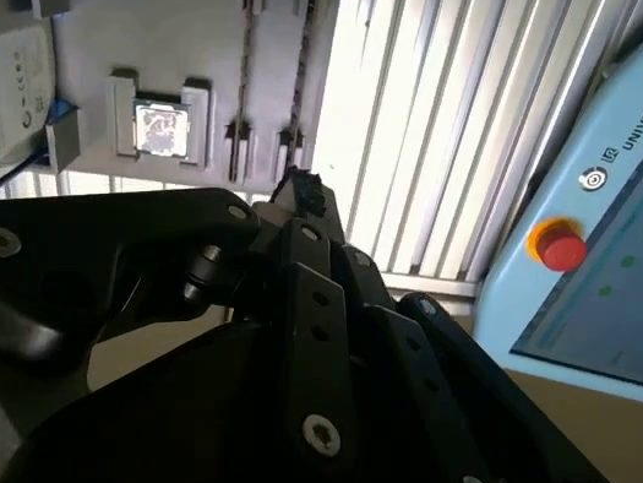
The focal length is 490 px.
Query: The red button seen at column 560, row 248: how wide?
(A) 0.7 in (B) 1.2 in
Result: B
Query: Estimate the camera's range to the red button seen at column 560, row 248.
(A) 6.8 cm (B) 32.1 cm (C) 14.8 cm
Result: B
